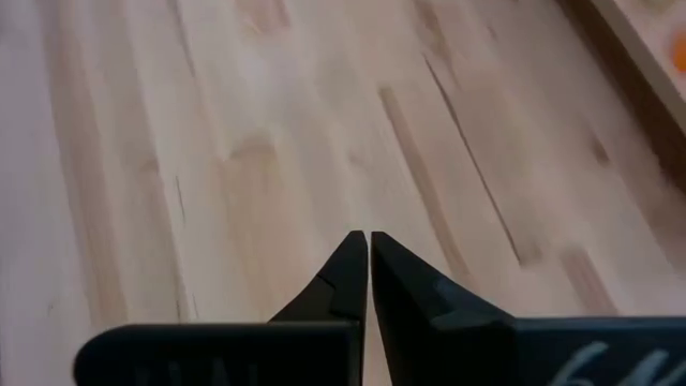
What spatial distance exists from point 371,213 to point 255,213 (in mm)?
85

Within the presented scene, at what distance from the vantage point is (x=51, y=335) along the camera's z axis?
246mm

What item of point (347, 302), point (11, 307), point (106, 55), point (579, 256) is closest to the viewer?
point (347, 302)

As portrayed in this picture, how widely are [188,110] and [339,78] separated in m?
0.126

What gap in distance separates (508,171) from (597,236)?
70mm

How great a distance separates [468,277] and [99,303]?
26.3 centimetres

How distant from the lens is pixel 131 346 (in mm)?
32

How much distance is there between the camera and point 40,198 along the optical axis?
10.79 inches

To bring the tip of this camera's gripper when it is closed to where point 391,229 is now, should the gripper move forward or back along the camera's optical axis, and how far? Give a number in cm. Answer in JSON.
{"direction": "forward", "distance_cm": 13.2}

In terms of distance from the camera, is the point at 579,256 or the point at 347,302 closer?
the point at 347,302

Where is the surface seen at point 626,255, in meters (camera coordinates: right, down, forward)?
(0.185, 0.041, 0.222)

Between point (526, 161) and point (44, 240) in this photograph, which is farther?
point (44, 240)

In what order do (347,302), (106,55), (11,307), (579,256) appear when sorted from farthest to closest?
(106,55), (11,307), (579,256), (347,302)

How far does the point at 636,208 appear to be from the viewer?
0.229 m

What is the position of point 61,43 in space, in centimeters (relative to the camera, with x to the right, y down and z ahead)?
(-25.8, -13.6, 31.2)

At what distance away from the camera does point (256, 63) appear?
286mm

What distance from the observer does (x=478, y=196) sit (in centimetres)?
24.1

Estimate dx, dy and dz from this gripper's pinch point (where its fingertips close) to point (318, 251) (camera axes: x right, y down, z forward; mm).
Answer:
(-28, 23, 134)

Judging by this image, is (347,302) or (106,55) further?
(106,55)

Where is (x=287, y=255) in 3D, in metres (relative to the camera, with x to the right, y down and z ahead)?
(-0.039, 0.045, 0.244)

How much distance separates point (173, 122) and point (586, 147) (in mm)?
315

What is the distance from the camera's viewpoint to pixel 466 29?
0.901 ft

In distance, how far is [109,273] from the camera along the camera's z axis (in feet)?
0.830

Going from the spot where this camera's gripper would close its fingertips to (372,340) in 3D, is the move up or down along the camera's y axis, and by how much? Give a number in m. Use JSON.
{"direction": "down", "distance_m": 0.078}

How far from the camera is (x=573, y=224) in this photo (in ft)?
0.755

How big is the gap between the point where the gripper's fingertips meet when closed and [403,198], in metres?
0.141

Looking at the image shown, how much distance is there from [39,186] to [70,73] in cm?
10.4
